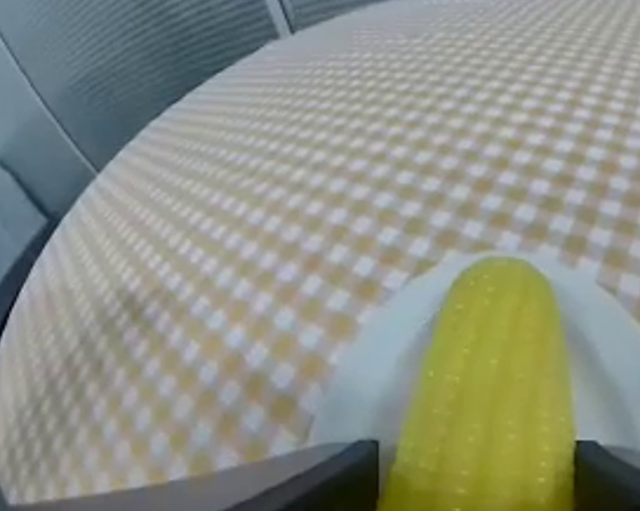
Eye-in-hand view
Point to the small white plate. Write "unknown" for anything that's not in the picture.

(629, 366)

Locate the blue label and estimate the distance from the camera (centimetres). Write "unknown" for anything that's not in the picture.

unknown

